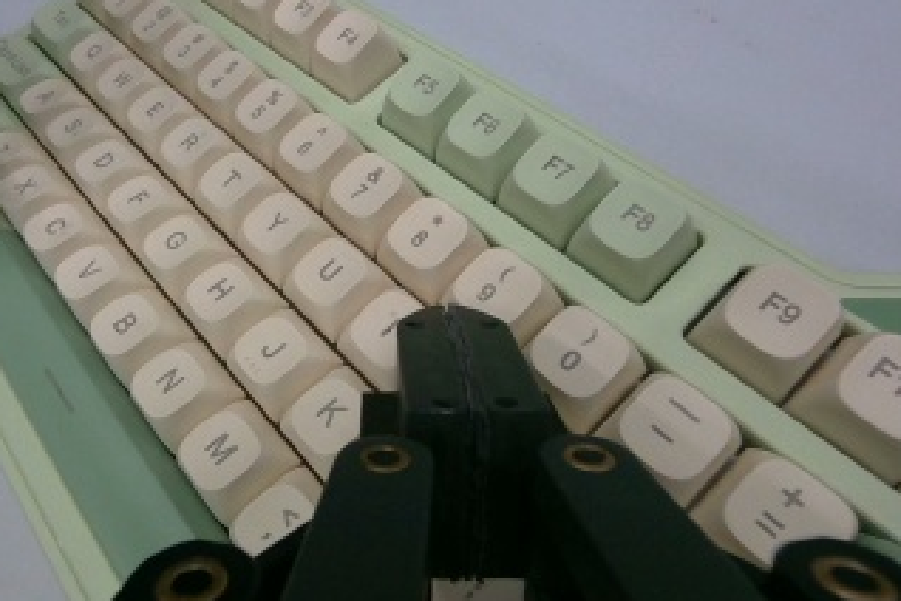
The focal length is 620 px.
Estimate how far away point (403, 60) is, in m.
0.159
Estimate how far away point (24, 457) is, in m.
0.124
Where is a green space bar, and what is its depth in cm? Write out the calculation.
Position in the image: (145, 511)
Opposite edges: (36, 429), (111, 377)
Apparent span = √((111 − 36)² + (429 − 377)²) = 91 px
Physical span ≈ 1.7 cm
Depth = focal length × physical span ÷ apparent span = 620 × 1.7 ÷ 91 = 11.6 cm
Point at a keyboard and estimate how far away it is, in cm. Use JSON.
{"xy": [245, 177], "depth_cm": 14.3}
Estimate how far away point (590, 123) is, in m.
0.177
